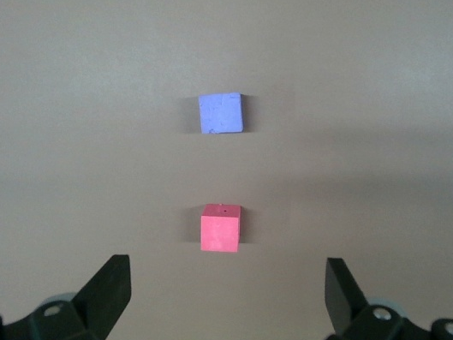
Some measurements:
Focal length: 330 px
How far should the end effector advance along its axis to be level with the red-pink cube (inches)? 14.1 in.
right shift needed to reach the red-pink cube? Reply YES or NO. NO.
